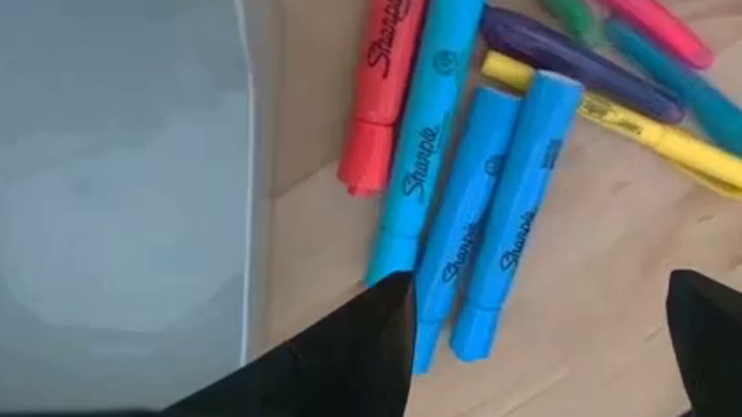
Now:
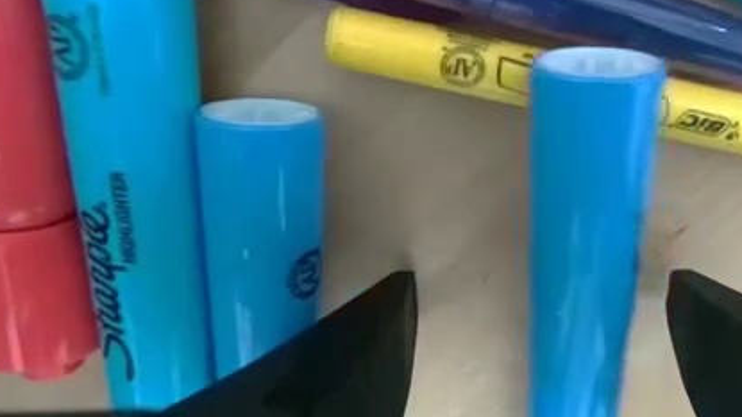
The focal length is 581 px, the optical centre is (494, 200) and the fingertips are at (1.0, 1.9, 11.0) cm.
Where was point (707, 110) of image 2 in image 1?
[631, 120]
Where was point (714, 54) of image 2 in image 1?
[650, 105]
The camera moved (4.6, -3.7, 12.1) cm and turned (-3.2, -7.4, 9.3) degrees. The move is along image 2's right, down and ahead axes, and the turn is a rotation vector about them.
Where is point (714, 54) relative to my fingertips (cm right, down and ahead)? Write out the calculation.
In image 1: (650, 105)
Lens distortion: small, but the shift is too small to rely on once the turn is undone
Depth by eye ≈ 9.0 cm
Right of the camera = (x − centre x) × depth ÷ focal length = (714 − 494) × 9.0 ÷ 581 = 3.4 cm
Down from the camera = (y − centre y) × depth ÷ focal length = (54 − 200) × 9.0 ÷ 581 = -2.3 cm
From the fingertips = (right, down, depth) − fingertips = (3.4, -2.3, 9.0) − (1.0, 1.9, 11.0) = (2.4, -4.2, -2.0) cm
Between the fingers? no
